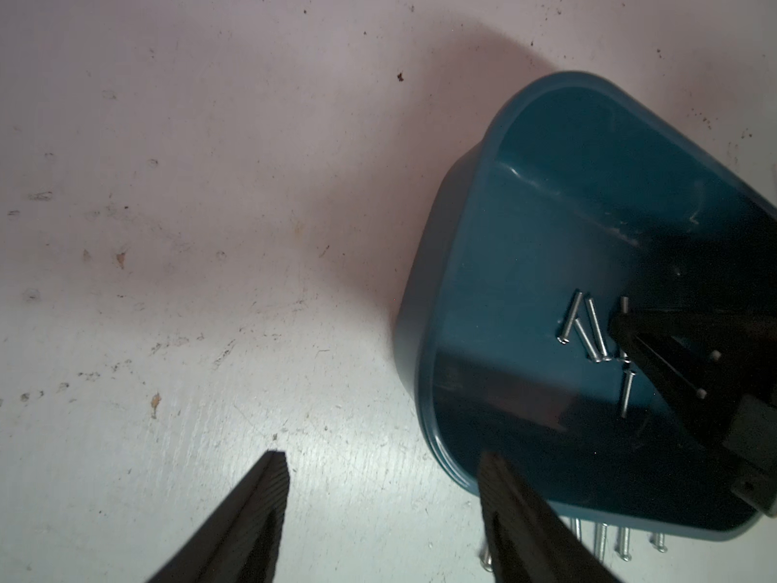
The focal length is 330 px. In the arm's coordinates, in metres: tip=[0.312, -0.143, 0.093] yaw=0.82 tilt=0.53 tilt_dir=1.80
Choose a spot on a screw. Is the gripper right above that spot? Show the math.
Screw: at (579, 294)
Where the gripper would land: (332, 384)
Error right in the image ≈ 0.159 m
Error up in the image ≈ 0.040 m
Image right, in the arm's axes = (cos(yaw), sin(yaw)) = (cos(0.82), sin(0.82)) = (0.682, 0.731)
Image up, in the arm's axes = (-sin(yaw), cos(yaw)) = (-0.731, 0.682)
Move = error right × image right + error up × image up = 0.159 × (0.682, 0.731) + 0.040 × (-0.731, 0.682) = (0.079, 0.144) m
Goal = tip + move = (0.312, -0.143) + (0.079, 0.144) = (0.391, 0.001) m
Length of the move = √(0.079² + 0.144²) = 0.164 m
Lined up (within 0.02 m)? 0.164 ≥ 0.02, so no
